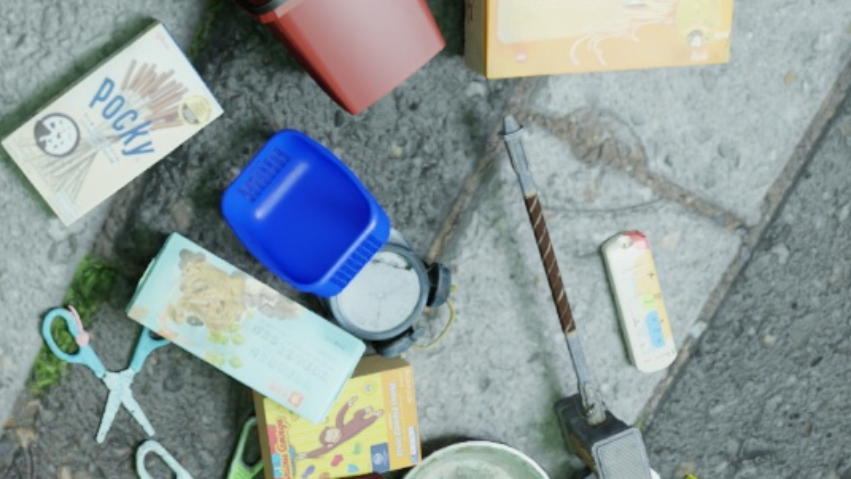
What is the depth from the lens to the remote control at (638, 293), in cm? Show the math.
Opposite edges: (620, 232), (658, 371)
Real span parallel to the image plane ~ 12.3 cm
Span in pixels = sqrt((658 - 620)**2 + (371 - 232)**2) = 144 px
Focal length ~ 1460 px
Depth = focal length * real span / span in pixels = 1460 * 12.3 / 144 = 124.7 cm
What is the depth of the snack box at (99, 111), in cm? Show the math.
Opposite edges: (31, 185), (191, 63)
Real span parallel to the image plane ~ 15.1 cm
Span in pixels = sqrt((191 - 31)**2 + (185 - 63)**2) = 201 px
Depth = focal length * real span / span in pixels = 1460 * 15.1 / 201 = 109.7 cm
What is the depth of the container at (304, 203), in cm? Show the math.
Opposite edges: (247, 165), (362, 268)
Real span parallel to the image plane ~ 11.9 cm
Span in pixels = sqrt((362 - 247)**2 + (268 - 165)**2) = 154 px
Depth = focal length * real span / span in pixels = 1460 * 11.9 / 154 = 112.8 cm
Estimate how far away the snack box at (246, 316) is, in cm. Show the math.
Opposite edges: (144, 271), (344, 386)
Real span parallel to the image plane ~ 17.8 cm
Span in pixels = sqrt((344 - 144)**2 + (386 - 271)**2) = 231 px
Depth = focal length * real span / span in pixels = 1460 * 17.8 / 231 = 112.5 cm
